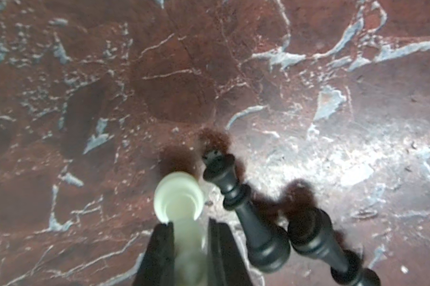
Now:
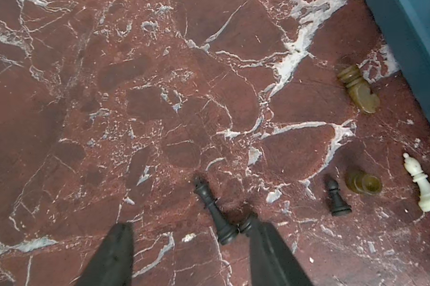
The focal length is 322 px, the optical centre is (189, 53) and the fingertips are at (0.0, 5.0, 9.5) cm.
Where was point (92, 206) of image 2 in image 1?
out of view
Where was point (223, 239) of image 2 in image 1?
[259, 254]
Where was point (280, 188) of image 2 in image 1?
[371, 163]
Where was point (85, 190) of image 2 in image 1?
out of view
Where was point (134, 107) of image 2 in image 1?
out of view
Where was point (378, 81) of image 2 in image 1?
out of view
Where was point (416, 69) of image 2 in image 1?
out of view
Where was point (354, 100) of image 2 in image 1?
out of view
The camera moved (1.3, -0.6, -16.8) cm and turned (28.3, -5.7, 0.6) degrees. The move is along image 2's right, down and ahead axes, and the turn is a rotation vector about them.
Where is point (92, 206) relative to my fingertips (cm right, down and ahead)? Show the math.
Match in image 1: out of view, so can't triangulate
Estimated depth ≈ 27.0 cm
Right of the camera ≈ -8.2 cm
Down from the camera ≈ 12.1 cm
From the fingertips = (right, down, depth) − fingertips = (-8.2, 12.1, 27.0) − (0.0, 5.0, 9.5) = (-8.2, 7.1, 17.5) cm
Between the fingers? no
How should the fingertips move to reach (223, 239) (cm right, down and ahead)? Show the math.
Match in image 1: (259, 254)
Lens distortion: small
Without the rotation = (259, 254) rotated by (-28.3, 5.7, -0.6) degrees = (365, 637)
Shift in y = 637 − 239 = 398 px
Pixels from centre = 637 − 53 = 584 px
Depth = (focal length × move down − pixels from centre × move ahead) / shift = (322 × (-0.6) − 584 × (-16.8)) / 398 = (-193.2 − (-9811.2)) / 398 = 9618 / 398 = 24.2 cm
Right of the camera ≈ 2.6 cm
Down from the camera ≈ 13.2 cm
From the fingertips = (right, down, depth) − fingertips = (2.6, 13.2, 24.2) − (0.0, 5.0, 9.5) = (2.6, 8.2, 14.7) cm
Between the fingers? no
